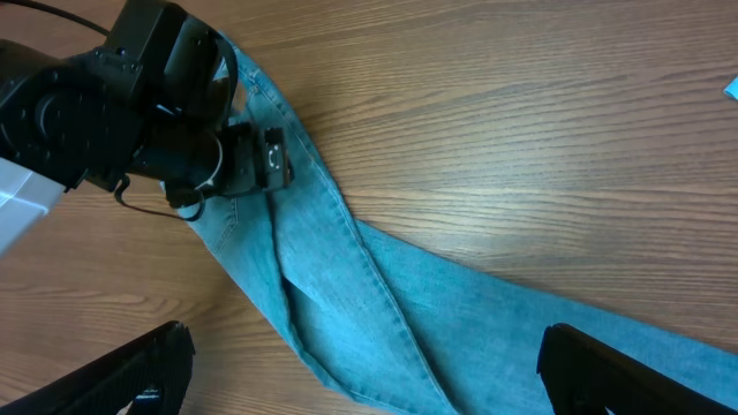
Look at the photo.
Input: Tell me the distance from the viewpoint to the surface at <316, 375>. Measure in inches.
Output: I'd estimate 18 in.
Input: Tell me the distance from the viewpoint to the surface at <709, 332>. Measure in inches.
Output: I'd estimate 14 in.
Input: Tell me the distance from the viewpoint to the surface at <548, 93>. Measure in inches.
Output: I'd estimate 16 in.
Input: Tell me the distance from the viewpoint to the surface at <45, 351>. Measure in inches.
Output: I'd estimate 25 in.
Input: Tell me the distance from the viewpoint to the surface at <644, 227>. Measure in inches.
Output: I'd estimate 15 in.
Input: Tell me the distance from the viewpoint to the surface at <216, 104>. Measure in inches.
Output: I'd estimate 13 in.
